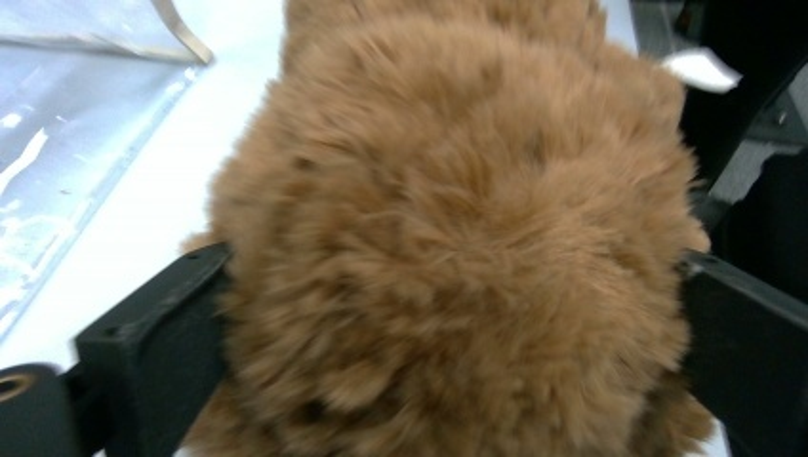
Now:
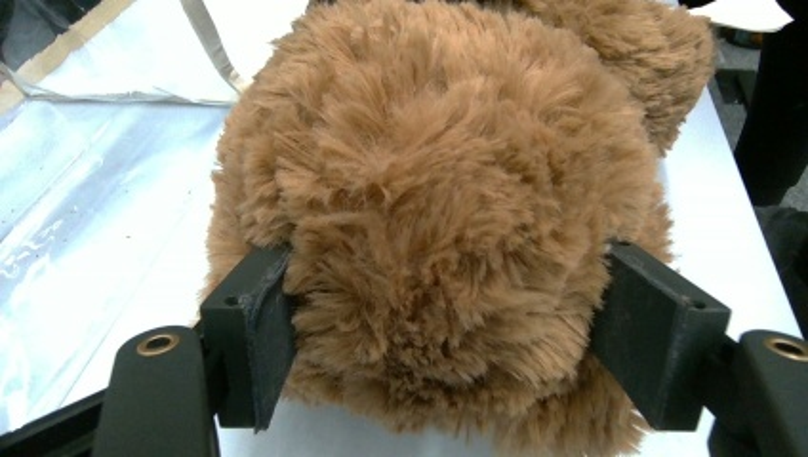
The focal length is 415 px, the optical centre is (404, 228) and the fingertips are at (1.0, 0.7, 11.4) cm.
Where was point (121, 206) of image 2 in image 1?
[54, 159]
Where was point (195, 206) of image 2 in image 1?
[138, 164]
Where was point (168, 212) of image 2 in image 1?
[109, 168]
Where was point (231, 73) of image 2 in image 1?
[178, 25]
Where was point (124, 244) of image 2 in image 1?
[60, 199]
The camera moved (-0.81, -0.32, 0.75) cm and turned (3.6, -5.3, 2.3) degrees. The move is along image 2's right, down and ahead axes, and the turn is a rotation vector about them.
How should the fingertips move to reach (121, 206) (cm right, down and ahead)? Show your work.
Match in image 1: (54, 159)
Lens distortion: small
With the camera's turn undone = (54, 159) rotated by (-3.6, 5.3, -2.3) degrees = (115, 202)
Shift in x = 115 - 121 = -6 px, too small to triangulate
Estimated depth: about 24.9 cm
Right of the camera: about -17.2 cm
Down from the camera: about -1.3 cm
Offset = (right, down, depth) - fingertips = (-17.2, -1.3, 24.9) - (1.0, 0.7, 11.4) = (-18.2, -2.0, 13.5) cm
Would the fingertips close on that exact spot? no
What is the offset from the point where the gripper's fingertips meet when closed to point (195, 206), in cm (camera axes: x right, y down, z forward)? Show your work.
Match in image 1: (138, 164)
Lens distortion: small
With the camera's turn undone = (138, 164) rotated by (-3.6, 5.3, -2.3) degrees = (189, 202)
Shift in x = 189 - 195 = -6 px, too small to triangulate
Estimated depth: about 24.3 cm
Right of the camera = (x - centre x) * depth / focal length = (195 - 404) * 24.3 / 415 = -12.2 cm
Down from the camera = (y - centre y) * depth / focal length = (206 - 228) * 24.3 / 415 = -1.3 cm
Offset = (right, down, depth) - fingertips = (-12.2, -1.3, 24.3) - (1.0, 0.7, 11.4) = (-13.2, -2.0, 12.9) cm
Would the fingertips close on that exact spot? no
